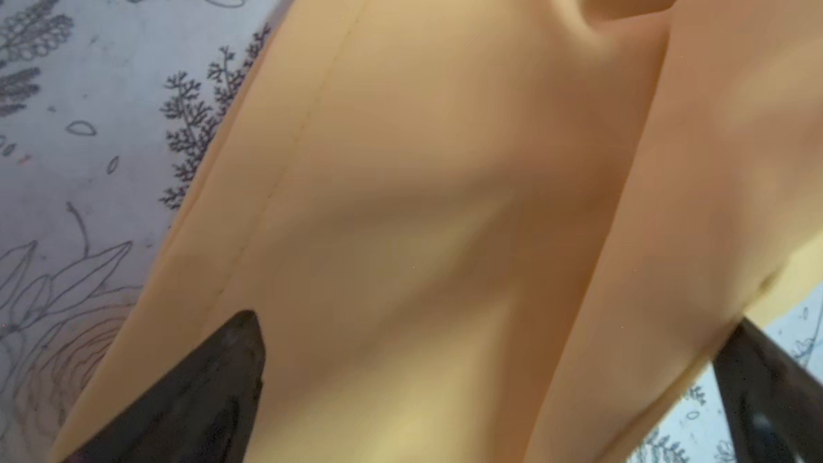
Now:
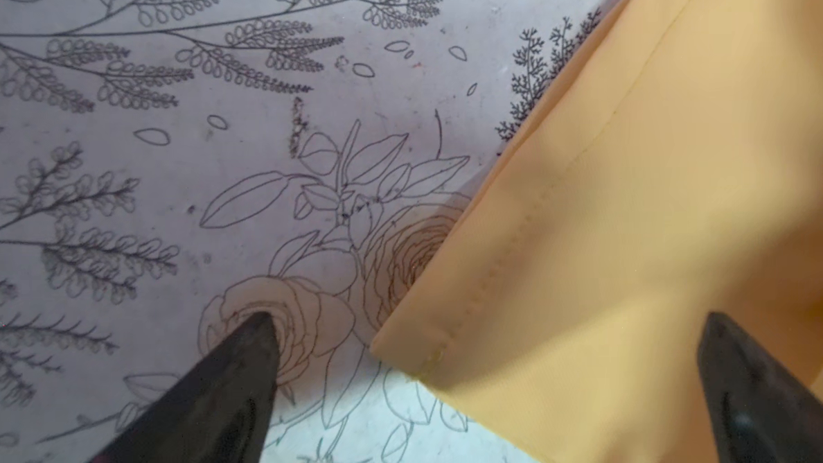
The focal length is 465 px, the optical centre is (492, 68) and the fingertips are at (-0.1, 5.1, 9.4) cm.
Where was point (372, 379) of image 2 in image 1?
out of view
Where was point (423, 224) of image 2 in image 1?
[88, 336]
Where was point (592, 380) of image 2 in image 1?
[357, 441]
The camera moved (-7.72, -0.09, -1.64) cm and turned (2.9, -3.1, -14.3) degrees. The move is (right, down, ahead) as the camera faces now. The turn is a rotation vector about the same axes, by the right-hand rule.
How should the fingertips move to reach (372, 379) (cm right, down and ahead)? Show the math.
Match in image 1: out of view, so can't triangulate
Depth by eye ≈ 11.7 cm
Right of the camera ≈ -3.0 cm
Down from the camera ≈ 7.3 cm
Offset = (right, down, depth) − fingertips = (-3.0, 7.3, 11.7) − (-0.1, 5.1, 9.4) = (-2.9, 2.2, 2.3) cm
Between the fingers? no
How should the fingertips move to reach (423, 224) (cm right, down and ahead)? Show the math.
Match in image 1: (88, 336)
Lens distortion: small
With the camera's turn undone = (88, 336) rotated by (-2.9, 3.1, 14.3) degrees = (67, 250)
Parallax in x = 67 − 423 = -356 px
Pixels from centre = 67 − 492 = -425 px
Depth = (focal length × move right − pixels from centre × move ahead) / parallax = (465 × (-7.72) − (-425) × (-1.64)) / (-356) = (-3589.8 − 697) / (-356) = -4286.8 / (-356) = 12.0 cm
Right of the camera ≈ -1.8 cm
Down from the camera ≈ 3.8 cm
Offset = (right, down, depth) − fingertips = (-1.8, 3.8, 12.0) − (-0.1, 5.1, 9.4) = (-1.7, -1.3, 2.6) cm
Between the fingers? no
